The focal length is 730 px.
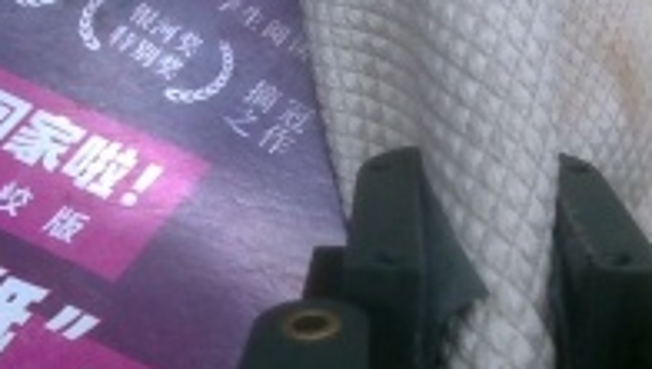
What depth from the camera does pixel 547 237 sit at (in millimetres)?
79

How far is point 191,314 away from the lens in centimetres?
11.2

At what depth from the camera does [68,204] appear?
11.8cm

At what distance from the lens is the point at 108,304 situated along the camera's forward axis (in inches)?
4.42

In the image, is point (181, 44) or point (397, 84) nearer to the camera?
point (397, 84)

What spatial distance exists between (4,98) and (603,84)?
0.096 m

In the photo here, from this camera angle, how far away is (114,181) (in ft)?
0.393

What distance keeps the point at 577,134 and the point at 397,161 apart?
3.0cm

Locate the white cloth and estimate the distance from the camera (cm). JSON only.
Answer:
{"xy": [484, 44], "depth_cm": 8.2}

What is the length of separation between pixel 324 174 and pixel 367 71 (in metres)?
0.028

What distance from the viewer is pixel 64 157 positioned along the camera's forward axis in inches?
4.77

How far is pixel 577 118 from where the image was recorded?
0.332 feet

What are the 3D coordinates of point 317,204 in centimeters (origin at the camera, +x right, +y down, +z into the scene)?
(-0.1, 0.3, 11.9)

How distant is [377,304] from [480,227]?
1.7cm

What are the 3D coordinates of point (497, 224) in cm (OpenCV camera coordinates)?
(1.9, 0.4, 7.9)

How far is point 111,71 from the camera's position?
12.7 cm

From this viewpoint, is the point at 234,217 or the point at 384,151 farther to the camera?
the point at 234,217
